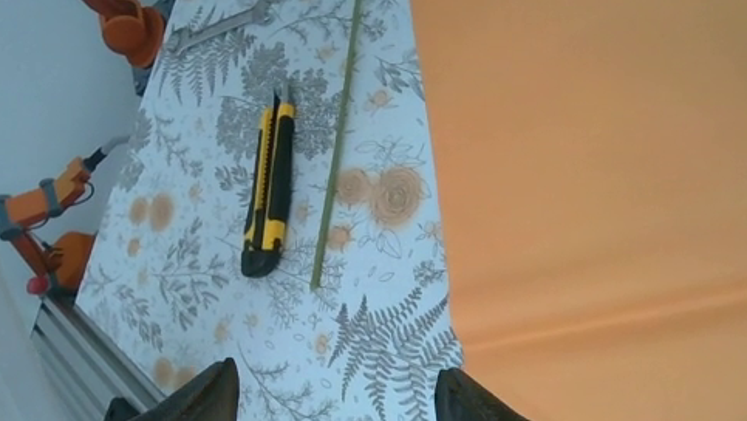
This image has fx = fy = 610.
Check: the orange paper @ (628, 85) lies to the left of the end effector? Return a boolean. False
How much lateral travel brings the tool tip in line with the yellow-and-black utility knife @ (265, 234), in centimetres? 6.1 cm to the left, more or less.
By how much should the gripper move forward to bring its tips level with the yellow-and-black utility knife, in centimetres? Something like 27.1 cm.
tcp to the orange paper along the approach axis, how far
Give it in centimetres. 22.9 cm from the fingertips.
